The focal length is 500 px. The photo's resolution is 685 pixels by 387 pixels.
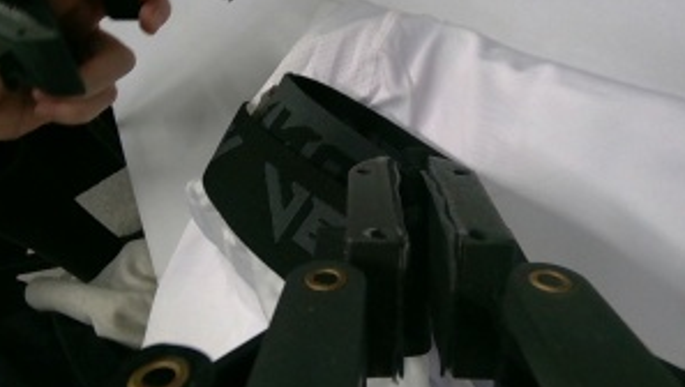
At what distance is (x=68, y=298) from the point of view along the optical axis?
0.387 meters

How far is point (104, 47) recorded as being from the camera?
0.258 m

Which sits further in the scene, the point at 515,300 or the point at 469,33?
the point at 469,33

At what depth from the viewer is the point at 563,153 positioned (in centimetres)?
17.2

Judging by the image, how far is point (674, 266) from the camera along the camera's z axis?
0.453 feet

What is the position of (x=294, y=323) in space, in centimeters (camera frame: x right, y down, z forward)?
(-0.6, 1.6, 6.3)

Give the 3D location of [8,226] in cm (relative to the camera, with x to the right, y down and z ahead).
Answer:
(-33.4, 3.3, 51.2)

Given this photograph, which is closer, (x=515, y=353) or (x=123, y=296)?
(x=515, y=353)

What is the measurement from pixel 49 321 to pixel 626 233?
386mm

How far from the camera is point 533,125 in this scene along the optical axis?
0.183 m

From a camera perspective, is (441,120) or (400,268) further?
(441,120)

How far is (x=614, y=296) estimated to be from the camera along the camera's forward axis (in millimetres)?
144

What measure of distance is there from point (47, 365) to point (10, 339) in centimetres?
4.8

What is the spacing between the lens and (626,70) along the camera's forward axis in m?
0.173

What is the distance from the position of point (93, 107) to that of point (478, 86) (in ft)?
0.658

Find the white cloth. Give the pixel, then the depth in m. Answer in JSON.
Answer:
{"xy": [582, 150], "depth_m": 0.168}

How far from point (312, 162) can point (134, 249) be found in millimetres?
315

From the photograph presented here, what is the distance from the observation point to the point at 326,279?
73 mm
